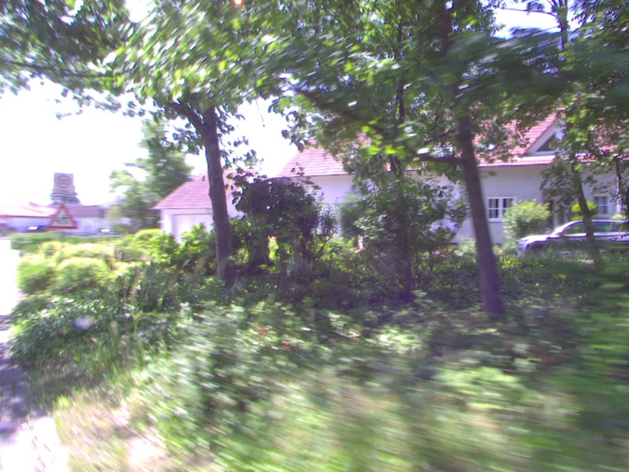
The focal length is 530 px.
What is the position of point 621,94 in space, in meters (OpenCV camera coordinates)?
(2.69, -1.19, 4.48)

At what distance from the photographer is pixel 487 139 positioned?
18324mm

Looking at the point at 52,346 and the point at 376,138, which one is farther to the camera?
the point at 52,346

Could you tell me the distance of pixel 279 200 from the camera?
8246 mm

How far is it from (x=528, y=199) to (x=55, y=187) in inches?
795

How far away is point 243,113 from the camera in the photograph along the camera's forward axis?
489cm

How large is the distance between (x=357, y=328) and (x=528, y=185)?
881 inches

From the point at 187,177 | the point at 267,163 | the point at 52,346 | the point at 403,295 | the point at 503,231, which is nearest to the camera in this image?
the point at 52,346

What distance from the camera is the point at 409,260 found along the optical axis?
9.15m

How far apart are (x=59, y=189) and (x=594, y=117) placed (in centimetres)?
1386

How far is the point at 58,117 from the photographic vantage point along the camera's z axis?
14.0 m

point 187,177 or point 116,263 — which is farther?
point 187,177

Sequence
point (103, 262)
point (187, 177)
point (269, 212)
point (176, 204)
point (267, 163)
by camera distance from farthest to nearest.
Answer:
point (187, 177), point (176, 204), point (103, 262), point (267, 163), point (269, 212)

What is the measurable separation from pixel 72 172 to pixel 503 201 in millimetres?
19202

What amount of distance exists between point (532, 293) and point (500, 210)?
1731cm

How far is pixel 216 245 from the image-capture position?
12.9 metres

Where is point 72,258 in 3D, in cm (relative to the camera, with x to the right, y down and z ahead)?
(-734, 67, 1674)

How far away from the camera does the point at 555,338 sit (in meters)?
5.96

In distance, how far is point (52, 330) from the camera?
22.5 feet

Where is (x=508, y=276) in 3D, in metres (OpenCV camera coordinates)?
(4.34, 0.88, 11.58)

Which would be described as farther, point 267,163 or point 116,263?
point 116,263

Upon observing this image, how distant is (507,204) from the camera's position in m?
28.1

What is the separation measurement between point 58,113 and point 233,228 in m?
5.44
